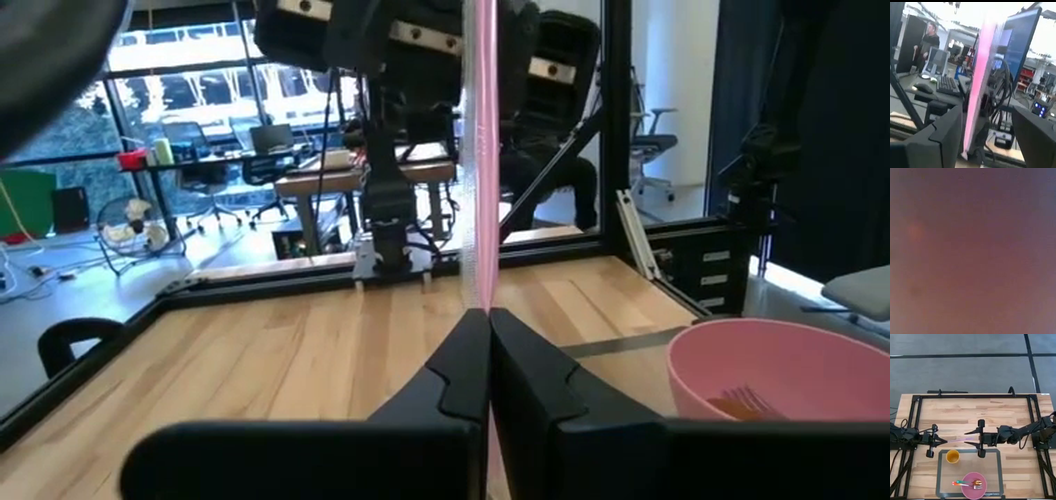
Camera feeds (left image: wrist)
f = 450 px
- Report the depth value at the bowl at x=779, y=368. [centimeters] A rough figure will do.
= 36
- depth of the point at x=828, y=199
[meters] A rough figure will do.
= 2.13
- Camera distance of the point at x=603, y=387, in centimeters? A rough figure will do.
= 7
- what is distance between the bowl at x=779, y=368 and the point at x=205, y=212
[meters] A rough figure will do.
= 4.46
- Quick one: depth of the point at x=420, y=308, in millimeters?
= 634
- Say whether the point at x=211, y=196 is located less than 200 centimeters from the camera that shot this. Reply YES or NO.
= NO
